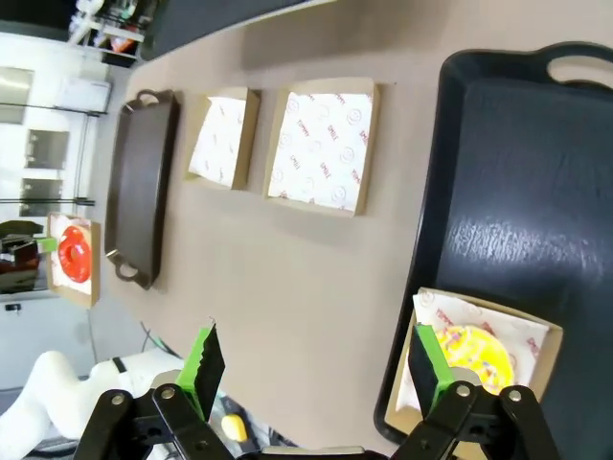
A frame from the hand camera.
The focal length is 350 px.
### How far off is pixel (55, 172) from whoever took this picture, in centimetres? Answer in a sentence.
From where the picture was taken, pixel (55, 172) is about 313.1 cm away.

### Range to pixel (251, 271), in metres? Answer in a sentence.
From the viewpoint of this photo, pixel (251, 271) is 0.475 m away.

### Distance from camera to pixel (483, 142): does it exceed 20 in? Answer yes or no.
No.

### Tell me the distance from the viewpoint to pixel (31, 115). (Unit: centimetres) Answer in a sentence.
From the viewpoint of this photo, pixel (31, 115) is 276.9 cm away.

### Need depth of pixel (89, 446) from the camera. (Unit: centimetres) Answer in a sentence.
Measured from the camera, pixel (89, 446) is 6.5 cm away.

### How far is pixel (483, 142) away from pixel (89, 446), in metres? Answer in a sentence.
The vector from pixel (483, 142) to pixel (89, 446) has a length of 0.334 m.

